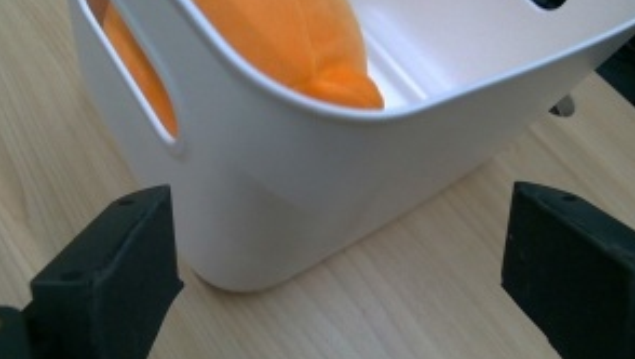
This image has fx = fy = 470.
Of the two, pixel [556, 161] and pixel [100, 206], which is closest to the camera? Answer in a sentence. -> Of pixel [556, 161] and pixel [100, 206], the one in front from the camera's view is pixel [100, 206].
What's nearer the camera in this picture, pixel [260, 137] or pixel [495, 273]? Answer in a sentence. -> For pixel [260, 137] versus pixel [495, 273], closer to the camera is pixel [260, 137].
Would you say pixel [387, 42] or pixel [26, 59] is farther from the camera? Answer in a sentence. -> Of pixel [387, 42] and pixel [26, 59], the more distant from the viewpoint is pixel [387, 42].
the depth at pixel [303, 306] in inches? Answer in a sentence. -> The z-distance from the camera to pixel [303, 306] is 9.3 inches.
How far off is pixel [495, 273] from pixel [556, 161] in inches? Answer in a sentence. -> The real-world distance between pixel [556, 161] and pixel [495, 273] is approximately 5.0 inches.
